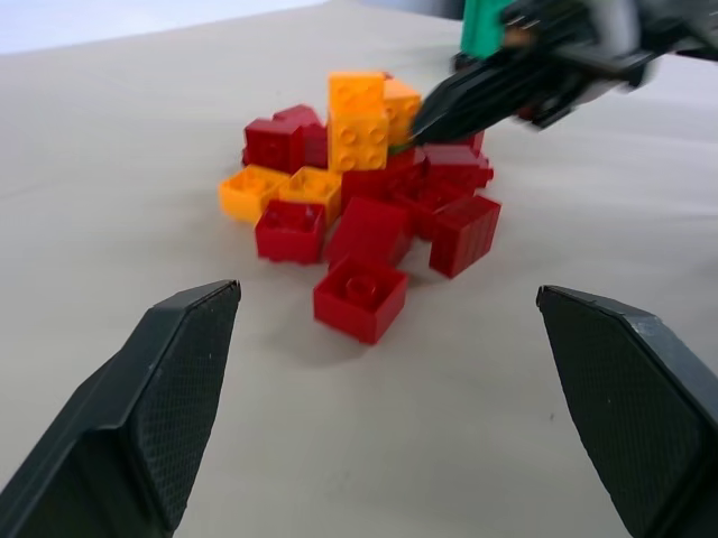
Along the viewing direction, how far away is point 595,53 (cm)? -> About 19.9 centimeters
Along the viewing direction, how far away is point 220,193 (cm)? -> About 25.4 centimeters
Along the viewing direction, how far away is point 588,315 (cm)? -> About 8.3 centimeters
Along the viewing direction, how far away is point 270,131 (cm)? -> About 27.2 centimeters
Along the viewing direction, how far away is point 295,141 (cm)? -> About 27.6 centimeters
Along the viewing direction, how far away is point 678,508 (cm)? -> About 6.1 centimeters
